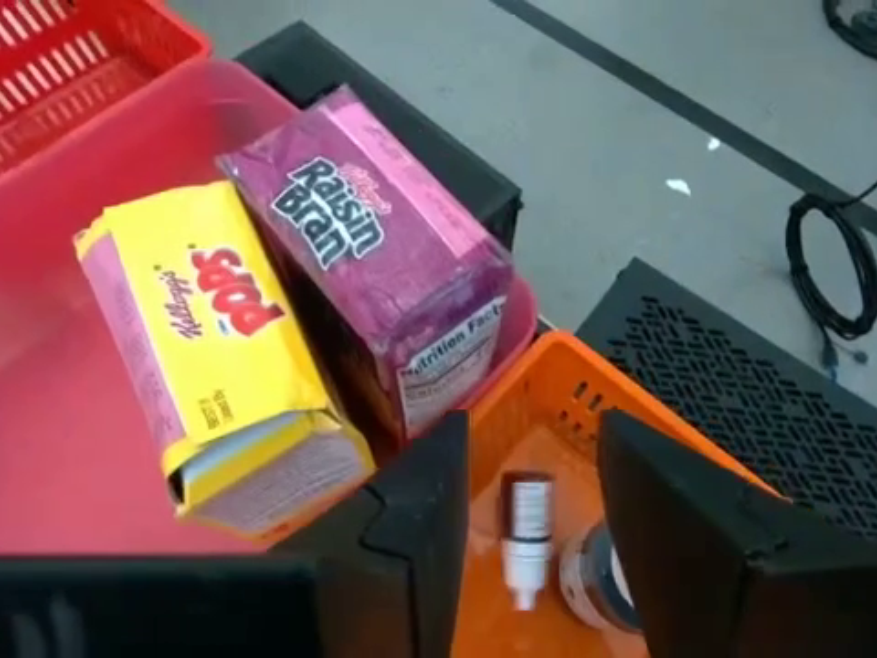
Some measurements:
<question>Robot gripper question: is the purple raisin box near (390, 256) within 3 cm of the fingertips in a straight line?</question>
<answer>No.</answer>
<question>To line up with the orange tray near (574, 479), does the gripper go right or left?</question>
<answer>Right.</answer>
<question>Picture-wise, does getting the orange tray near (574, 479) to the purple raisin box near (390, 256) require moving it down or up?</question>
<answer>Up.</answer>
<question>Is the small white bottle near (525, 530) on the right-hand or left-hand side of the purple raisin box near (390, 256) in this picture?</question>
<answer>Right.</answer>
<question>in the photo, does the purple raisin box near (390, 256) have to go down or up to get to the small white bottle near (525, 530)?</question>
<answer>Down.</answer>
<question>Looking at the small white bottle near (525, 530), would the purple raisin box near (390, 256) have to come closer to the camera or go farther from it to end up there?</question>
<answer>Farther.</answer>
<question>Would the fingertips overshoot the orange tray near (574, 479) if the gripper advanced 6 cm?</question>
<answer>No.</answer>
